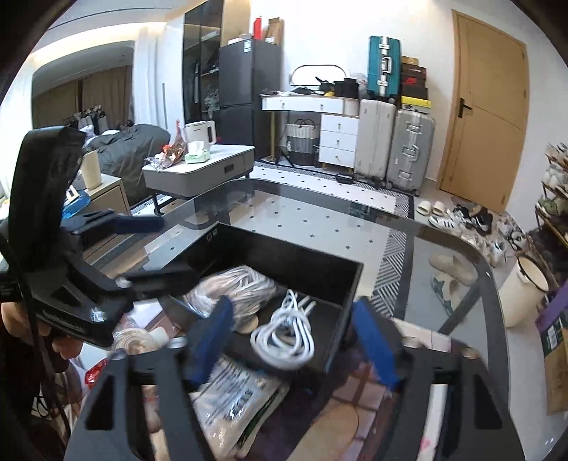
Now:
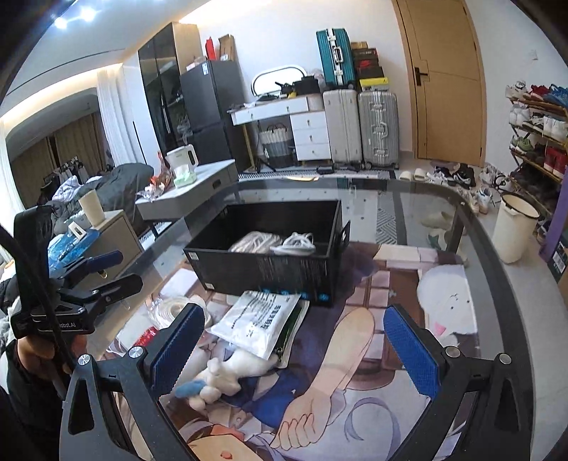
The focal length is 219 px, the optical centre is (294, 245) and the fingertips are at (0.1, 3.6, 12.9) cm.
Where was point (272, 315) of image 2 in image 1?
[239, 403]
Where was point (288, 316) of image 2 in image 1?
[257, 410]
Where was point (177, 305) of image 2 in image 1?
[136, 341]
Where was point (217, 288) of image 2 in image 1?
[185, 331]
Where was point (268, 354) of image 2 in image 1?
[226, 451]
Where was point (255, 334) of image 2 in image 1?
[215, 425]
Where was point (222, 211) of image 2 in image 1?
[210, 231]
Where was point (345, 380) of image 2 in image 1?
out of view
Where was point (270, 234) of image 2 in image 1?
[263, 276]
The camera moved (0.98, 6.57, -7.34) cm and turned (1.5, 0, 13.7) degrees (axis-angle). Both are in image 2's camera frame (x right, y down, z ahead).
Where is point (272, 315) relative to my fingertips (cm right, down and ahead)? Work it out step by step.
In image 1: (239, 403)
Lens distortion: too large to triangulate
Depth by eye ≈ 20.1 cm
Right of the camera ≈ -2.2 cm
Down from the camera ≈ 6.7 cm
Offset = (right, down, depth) − fingertips = (-2.2, 6.7, 20.1) − (0.1, 3.6, 12.9) = (-2.3, 3.1, 7.2) cm
Between the fingers? no
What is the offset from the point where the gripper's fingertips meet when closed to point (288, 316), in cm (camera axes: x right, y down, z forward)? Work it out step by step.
In image 1: (257, 410)
Lens distortion: too large to triangulate
Depth by eye ≈ 20.3 cm
Right of the camera ≈ -0.6 cm
Down from the camera ≈ 6.8 cm
Offset = (right, down, depth) − fingertips = (-0.6, 6.8, 20.3) − (0.1, 3.6, 12.9) = (-0.7, 3.2, 7.4) cm
Between the fingers? no
